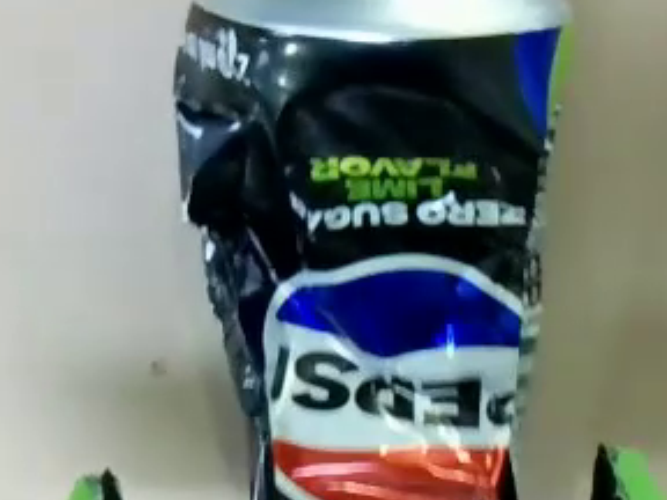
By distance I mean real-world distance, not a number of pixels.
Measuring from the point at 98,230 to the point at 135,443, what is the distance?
0.148ft

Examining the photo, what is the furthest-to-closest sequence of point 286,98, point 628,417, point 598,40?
point 628,417 → point 598,40 → point 286,98

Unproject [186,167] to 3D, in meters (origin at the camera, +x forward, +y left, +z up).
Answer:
(0.119, 0.021, 0.012)

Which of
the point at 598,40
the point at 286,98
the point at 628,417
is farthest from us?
the point at 628,417

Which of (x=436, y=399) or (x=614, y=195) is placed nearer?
(x=436, y=399)

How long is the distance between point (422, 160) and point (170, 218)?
0.199 ft

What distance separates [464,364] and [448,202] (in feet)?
0.074

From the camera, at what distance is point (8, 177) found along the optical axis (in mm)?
150

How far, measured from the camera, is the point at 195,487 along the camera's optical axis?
0.168m

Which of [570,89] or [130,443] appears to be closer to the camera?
[570,89]

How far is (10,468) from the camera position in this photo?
6.70 inches

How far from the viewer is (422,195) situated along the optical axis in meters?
0.107

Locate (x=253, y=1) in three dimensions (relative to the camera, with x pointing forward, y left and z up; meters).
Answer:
(0.105, 0.010, 0.032)

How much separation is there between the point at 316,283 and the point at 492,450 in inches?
1.44

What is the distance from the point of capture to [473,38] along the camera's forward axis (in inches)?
4.02

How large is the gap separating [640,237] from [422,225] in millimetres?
60

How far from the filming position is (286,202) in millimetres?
109

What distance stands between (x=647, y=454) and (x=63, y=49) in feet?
0.450

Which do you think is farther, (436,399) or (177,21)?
(177,21)

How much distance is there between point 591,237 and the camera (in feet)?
0.487

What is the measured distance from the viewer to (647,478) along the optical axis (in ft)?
0.399

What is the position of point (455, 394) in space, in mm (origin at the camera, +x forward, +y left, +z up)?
(115, -17, -20)

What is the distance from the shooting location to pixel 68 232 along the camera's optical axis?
153 millimetres
